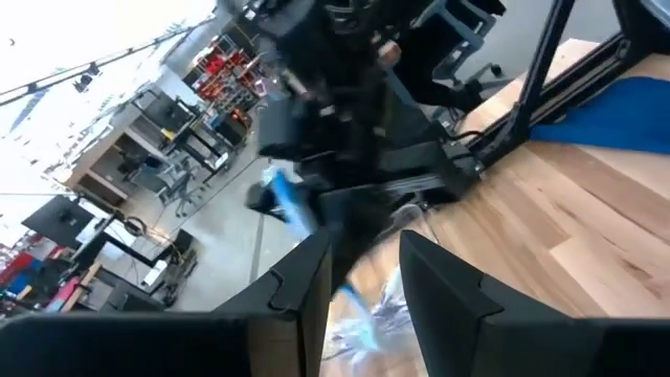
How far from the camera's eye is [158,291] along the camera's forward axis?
151.23 inches

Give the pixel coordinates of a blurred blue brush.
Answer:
(284, 199)

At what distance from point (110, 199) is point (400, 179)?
5.868 metres

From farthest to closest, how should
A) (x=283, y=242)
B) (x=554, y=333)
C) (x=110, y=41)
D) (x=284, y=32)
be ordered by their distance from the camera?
1. (x=110, y=41)
2. (x=283, y=242)
3. (x=284, y=32)
4. (x=554, y=333)

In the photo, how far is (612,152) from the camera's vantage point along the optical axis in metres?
0.460

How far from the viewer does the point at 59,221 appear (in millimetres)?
3280

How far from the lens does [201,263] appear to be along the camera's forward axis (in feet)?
12.829

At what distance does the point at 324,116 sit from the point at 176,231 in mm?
4876

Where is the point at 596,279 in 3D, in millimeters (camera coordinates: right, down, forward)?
(290, 98, 375)

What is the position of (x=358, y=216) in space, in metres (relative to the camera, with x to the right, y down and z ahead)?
(0.015, 0.018, 0.243)

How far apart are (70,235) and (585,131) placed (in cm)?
414.7

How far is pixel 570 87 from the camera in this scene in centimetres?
56.8

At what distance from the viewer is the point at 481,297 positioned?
0.064 metres

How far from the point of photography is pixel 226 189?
512.1 centimetres

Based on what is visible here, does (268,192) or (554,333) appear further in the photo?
(268,192)

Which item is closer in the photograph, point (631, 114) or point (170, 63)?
point (631, 114)

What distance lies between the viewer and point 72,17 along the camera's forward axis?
4.369 m

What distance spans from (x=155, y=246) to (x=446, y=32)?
13.546ft
